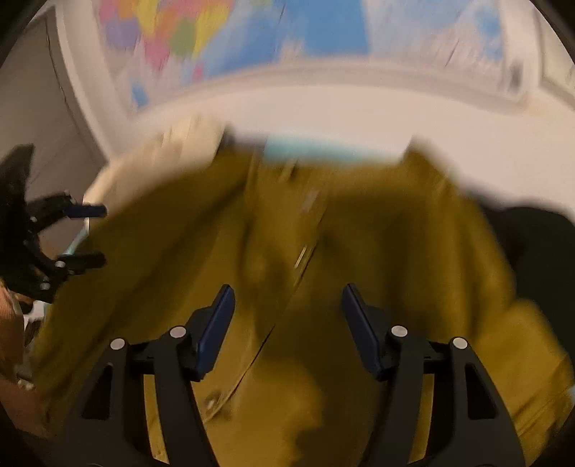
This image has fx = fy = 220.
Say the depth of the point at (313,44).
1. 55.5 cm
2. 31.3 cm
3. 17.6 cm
3. 17.6 cm
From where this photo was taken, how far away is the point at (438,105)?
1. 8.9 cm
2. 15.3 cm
2. 15.3 cm
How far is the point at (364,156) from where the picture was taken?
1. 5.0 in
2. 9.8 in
2. 9.8 in
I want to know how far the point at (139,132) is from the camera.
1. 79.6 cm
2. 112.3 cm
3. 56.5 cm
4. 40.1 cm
3. 56.5 cm
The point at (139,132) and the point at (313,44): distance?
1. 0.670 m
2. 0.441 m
1. 0.670 m
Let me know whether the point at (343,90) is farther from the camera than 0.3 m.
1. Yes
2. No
2. No
